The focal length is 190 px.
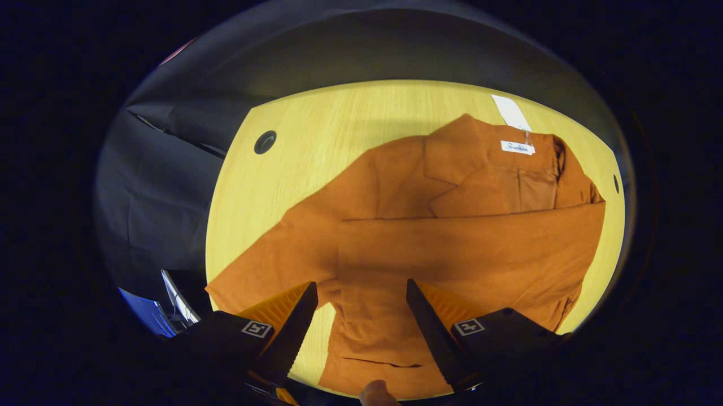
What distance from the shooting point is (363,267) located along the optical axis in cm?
17.7

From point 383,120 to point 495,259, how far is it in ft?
0.800

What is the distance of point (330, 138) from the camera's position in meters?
0.243

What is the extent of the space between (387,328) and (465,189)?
198 millimetres

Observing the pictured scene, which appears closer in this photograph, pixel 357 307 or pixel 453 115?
pixel 357 307

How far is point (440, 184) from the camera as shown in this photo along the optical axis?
0.608 feet

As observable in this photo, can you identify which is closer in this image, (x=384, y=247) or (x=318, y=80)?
(x=384, y=247)

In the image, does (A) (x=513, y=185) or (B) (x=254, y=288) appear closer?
(A) (x=513, y=185)

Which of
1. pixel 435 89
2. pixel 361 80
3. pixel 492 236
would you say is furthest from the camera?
pixel 361 80

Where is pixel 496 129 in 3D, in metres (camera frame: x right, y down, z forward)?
(0.187, -0.123, 0.179)

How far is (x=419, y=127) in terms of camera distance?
0.213 metres

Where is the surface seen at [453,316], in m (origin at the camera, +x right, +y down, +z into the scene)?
(0.055, 0.074, 0.080)

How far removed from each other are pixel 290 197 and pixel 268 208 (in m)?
0.045

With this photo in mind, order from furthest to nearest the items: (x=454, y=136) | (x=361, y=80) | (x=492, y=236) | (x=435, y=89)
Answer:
(x=361, y=80) > (x=435, y=89) > (x=454, y=136) > (x=492, y=236)

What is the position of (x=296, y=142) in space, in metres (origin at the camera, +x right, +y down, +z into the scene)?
(-0.104, -0.117, 0.259)

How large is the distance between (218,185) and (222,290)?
24.8cm

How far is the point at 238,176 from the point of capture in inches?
11.25

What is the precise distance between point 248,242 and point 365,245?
0.192m

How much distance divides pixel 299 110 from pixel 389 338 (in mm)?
428

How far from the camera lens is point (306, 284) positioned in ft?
0.441

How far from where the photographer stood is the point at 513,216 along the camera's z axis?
0.152 metres

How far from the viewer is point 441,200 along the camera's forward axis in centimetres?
18.0

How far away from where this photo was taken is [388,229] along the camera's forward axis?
182 millimetres
